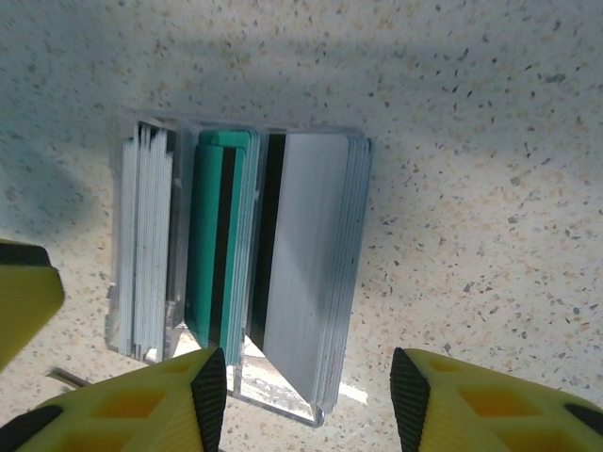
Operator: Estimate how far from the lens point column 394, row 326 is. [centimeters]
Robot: About 18.3 centimeters.
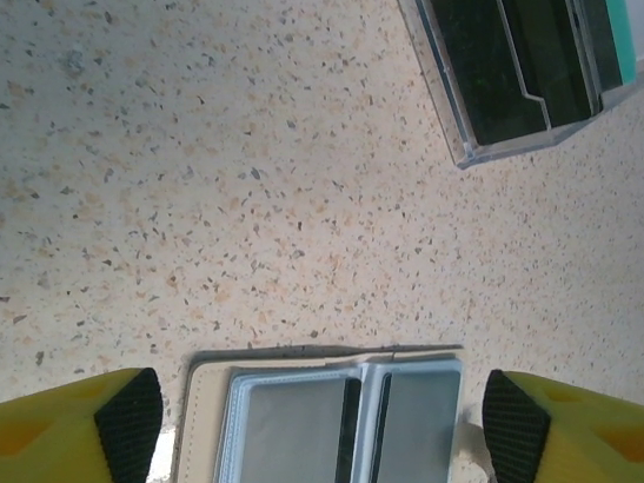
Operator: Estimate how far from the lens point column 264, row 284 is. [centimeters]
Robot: About 18.7 centimeters.
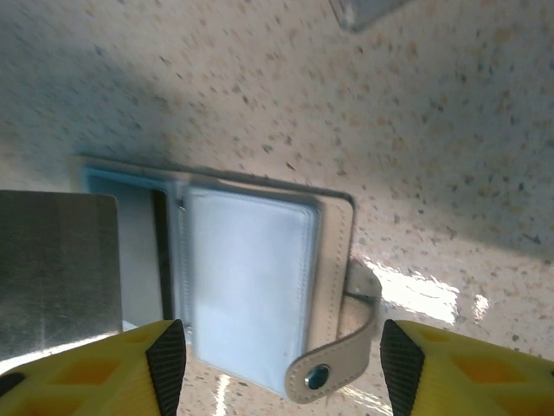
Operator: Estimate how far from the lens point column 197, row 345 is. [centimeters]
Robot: About 17.8 centimeters.
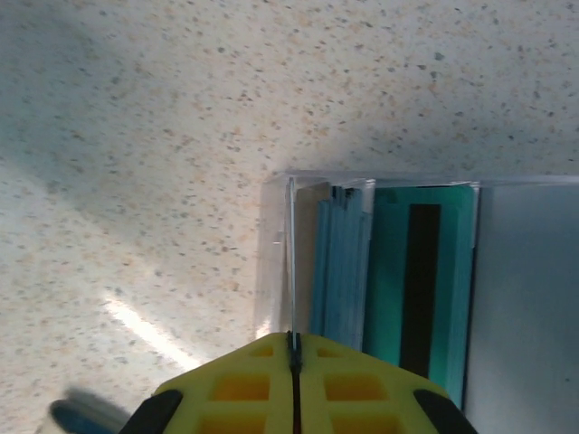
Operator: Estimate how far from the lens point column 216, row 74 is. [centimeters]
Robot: About 18.7 centimeters.
